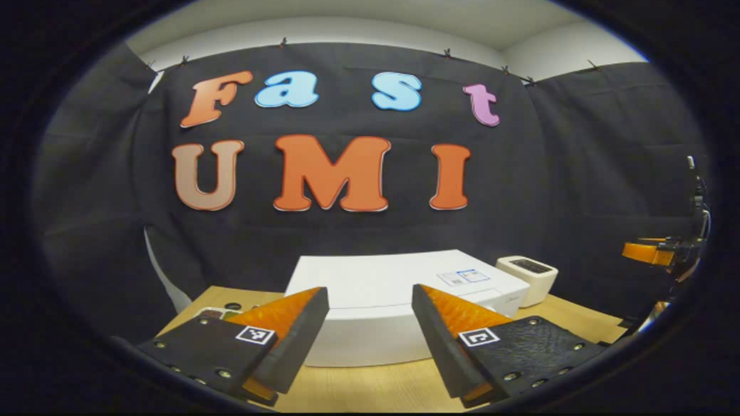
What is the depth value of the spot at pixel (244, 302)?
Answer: 668 millimeters.
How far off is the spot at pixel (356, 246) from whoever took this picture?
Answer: 800 millimeters.
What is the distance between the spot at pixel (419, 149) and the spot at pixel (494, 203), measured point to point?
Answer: 430 millimeters.
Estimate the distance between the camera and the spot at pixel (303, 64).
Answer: 701 millimeters.
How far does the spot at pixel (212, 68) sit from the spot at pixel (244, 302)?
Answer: 1111 millimeters.
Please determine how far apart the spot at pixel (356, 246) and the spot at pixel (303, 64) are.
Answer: 827 millimeters.
